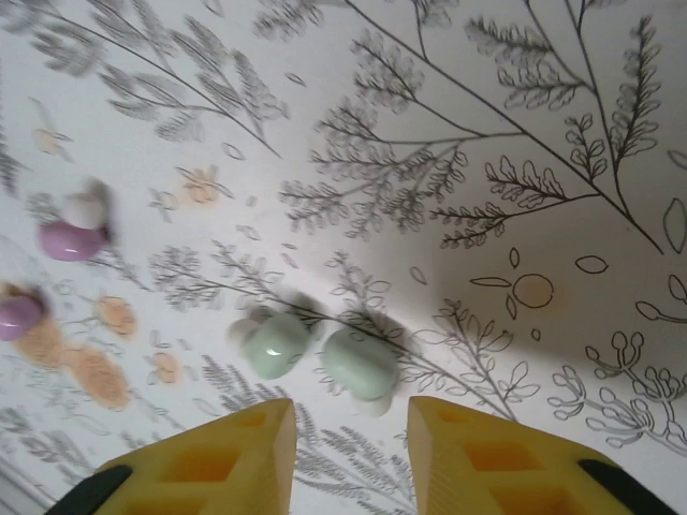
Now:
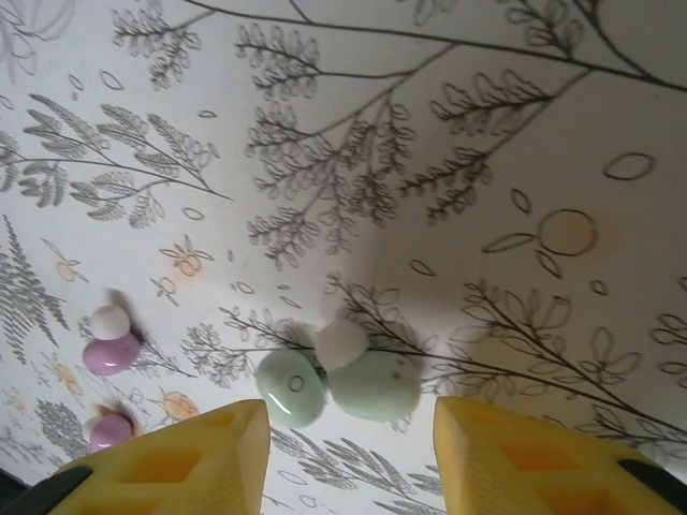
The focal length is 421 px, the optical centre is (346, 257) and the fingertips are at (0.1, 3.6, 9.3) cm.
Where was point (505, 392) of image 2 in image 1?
[434, 386]
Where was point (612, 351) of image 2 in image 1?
[523, 379]
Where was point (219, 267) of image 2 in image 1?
[234, 206]
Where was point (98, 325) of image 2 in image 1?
[71, 210]
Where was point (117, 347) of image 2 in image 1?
[84, 238]
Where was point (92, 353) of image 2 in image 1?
[55, 235]
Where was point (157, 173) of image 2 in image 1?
[214, 101]
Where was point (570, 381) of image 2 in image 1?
[485, 392]
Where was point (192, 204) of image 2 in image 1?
[237, 143]
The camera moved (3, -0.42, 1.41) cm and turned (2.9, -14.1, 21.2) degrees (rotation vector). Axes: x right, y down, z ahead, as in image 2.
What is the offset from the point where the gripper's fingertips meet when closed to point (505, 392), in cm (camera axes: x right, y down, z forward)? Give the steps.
Same point in image 1: (434, 386)
Lens distortion: small
Without the rotation = (434, 386) rotated by (-2.9, 14.1, -21.2) degrees = (602, 358)
Disparity in x = 602 - 505 = 97 px
Pixels from centre = 602 - 346 = 256 px
Depth = (focal length × move right - pixels from centre × move ahead) / disparity = (421 × 3 - 256 × 1.41) / 97 = (1263 - 360.96) / 97 = 902.04 / 97 = 9.3 cm
Right of the camera = (x - centre x) × depth / focal length = (505 - 346) × 9.3 / 421 = 3.5 cm
Down from the camera = (y - centre y) × depth / focal length = (392 - 257) × 9.3 / 421 = 3.0 cm
Offset = (right, down, depth) - fingertips = (3.5, 3.0, 9.3) - (0.1, 3.6, 9.3) = (3.4, -0.6, 0.0) cm
Between the fingers? maybe
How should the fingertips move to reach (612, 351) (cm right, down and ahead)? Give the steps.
Same point in image 1: (523, 379)
Lens distortion: small
Without the rotation = (523, 379) rotated by (-2.9, 14.1, -21.2) degrees = (709, 317)
Disparity in x = 709 - 612 = 97 px
Pixels from centre = 709 - 346 = 363 px
Depth = (focal length × move right - pixels from centre × move ahead) / disparity = (421 × 3 - 363 × 1.41) / 97 = (1263 - 511.83) / 97 = 751.17 / 97 = 7.7 cm
Right of the camera = (x - centre x) × depth / focal length = (612 - 346) × 7.7 / 421 = 4.9 cm
Down from the camera = (y - centre y) × depth / focal length = (351 - 257) × 7.7 / 421 = 1.7 cm
Offset = (right, down, depth) - fingertips = (4.9, 1.7, 7.7) - (0.1, 3.6, 9.3) = (4.8, -1.9, -1.6) cm
Between the fingers? no
